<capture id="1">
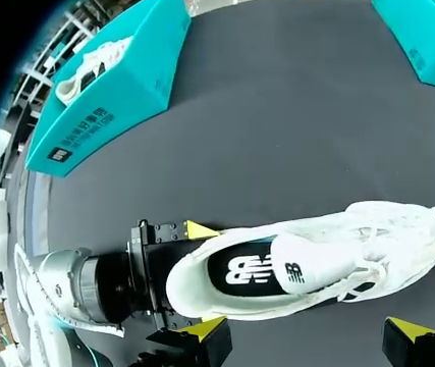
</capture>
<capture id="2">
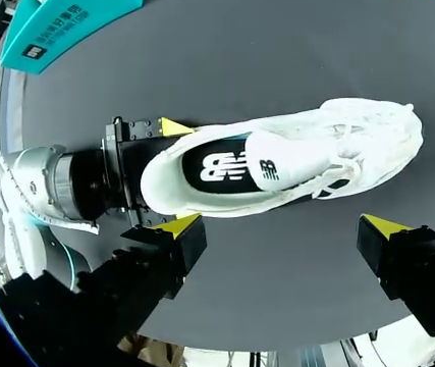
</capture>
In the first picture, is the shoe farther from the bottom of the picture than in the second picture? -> no
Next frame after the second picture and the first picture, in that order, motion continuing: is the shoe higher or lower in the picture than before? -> lower
